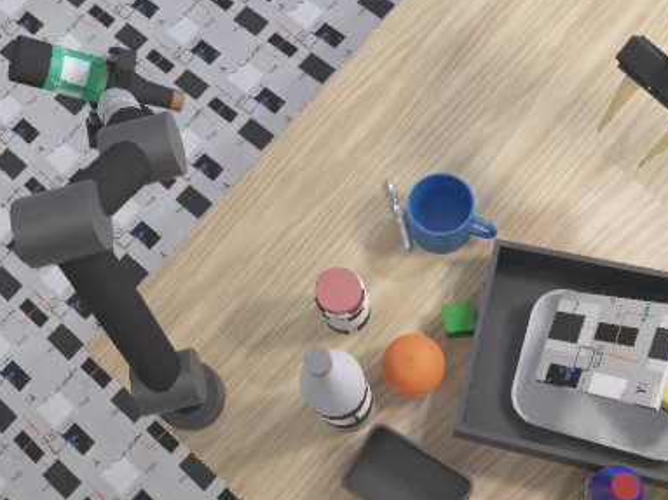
- Between the bottle at pixel (x=337, y=389) and the point at (x=327, y=265), which is further from where the shot was taken?
- The point at (x=327, y=265)
- What's the as-the-crow-flies distance from the book at pixel (x=613, y=347) to the jar at pixel (x=342, y=300)? In meters, please.
- Approx. 0.33 meters
- Estimate the distance between the camera and the jar at pixel (x=342, y=300). In meters, please.
- Approx. 1.20 meters
- Depth of the book at pixel (x=613, y=347) from the viewer? In meters, please.
- Approx. 1.14 meters
- What depth does the camera see the point at (x=395, y=441) at? In meters, please.
- Approx. 1.25 meters
